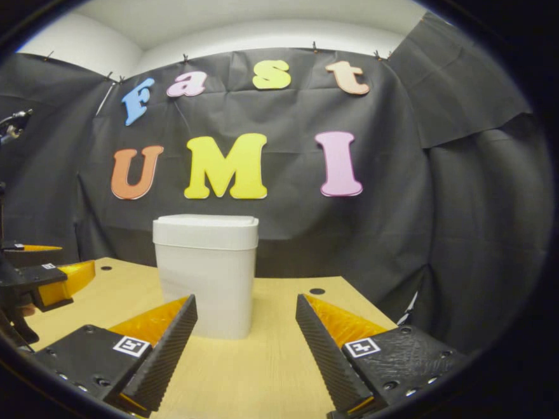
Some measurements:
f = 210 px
Is the gap between the camera and the surface at (379, 268) smaller than 50 cm? Answer yes or no. -> no
Is the separation between the surface at (368, 166) and the camera under 100 cm? Answer yes or no. -> yes
The surface at (324, 226) vs the surface at (242, 244), which is nearer the lens? -> the surface at (242, 244)
Which lies at a shorter distance from the camera: the surface at (211, 348) or the surface at (116, 136)? -> the surface at (211, 348)
Estimate how far from the lens the surface at (176, 297) is. No need to be exact. -> approx. 33 cm
Give an estimate of the distance between the surface at (324, 226) and the surface at (242, 244). No need to be exact. -> approx. 50 cm
